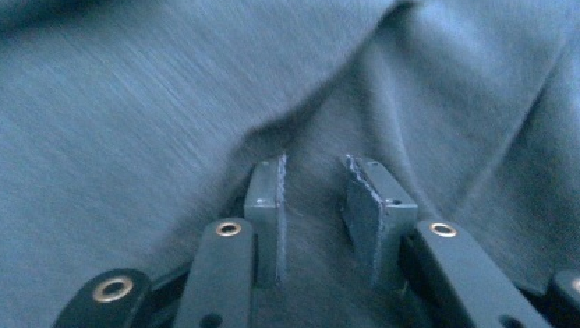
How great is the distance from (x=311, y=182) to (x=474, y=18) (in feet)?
0.420

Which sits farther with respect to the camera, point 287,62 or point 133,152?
point 287,62

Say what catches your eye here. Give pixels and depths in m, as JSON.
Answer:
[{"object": "cloth", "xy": [315, 226], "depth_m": 0.108}]

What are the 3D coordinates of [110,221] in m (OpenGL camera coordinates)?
(-0.054, -0.017, -0.091)

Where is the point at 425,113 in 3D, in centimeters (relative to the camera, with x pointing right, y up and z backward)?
(6.3, 2.3, -14.0)

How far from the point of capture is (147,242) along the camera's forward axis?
0.294 feet

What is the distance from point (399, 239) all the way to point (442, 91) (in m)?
0.098

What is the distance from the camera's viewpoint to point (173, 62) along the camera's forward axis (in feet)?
0.368

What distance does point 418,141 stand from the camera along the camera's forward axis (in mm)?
133

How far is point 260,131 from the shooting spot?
105 millimetres

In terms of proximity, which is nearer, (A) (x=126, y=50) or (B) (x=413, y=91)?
(A) (x=126, y=50)

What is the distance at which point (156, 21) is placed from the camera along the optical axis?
118mm

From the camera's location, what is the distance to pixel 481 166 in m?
0.131

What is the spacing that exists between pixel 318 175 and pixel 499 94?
9.9 cm

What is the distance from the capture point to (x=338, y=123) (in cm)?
12.6

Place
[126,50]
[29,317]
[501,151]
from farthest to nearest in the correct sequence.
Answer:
[501,151], [126,50], [29,317]

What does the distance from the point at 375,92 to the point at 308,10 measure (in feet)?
0.143

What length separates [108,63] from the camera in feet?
0.362
